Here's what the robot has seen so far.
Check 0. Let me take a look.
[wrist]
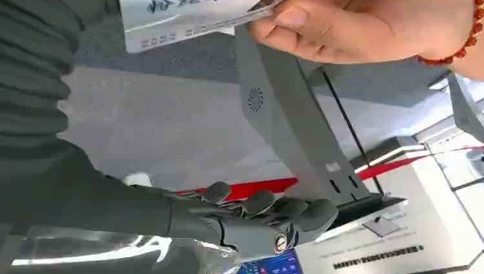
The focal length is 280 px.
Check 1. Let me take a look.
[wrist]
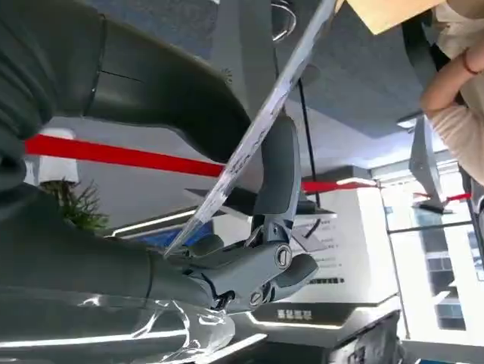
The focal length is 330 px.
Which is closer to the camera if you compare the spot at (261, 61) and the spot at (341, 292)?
spot at (261, 61)

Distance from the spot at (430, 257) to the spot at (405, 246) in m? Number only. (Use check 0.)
0.35

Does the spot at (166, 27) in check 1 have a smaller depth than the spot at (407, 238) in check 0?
yes

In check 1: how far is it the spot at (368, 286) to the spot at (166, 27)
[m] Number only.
4.24

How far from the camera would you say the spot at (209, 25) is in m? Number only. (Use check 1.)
1.70

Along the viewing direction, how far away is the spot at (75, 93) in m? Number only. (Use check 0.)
1.50

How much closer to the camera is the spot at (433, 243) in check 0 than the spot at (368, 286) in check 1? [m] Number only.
0.69

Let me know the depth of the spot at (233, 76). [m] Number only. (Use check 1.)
1.19

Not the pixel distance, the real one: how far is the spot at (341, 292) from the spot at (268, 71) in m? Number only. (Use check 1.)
4.23

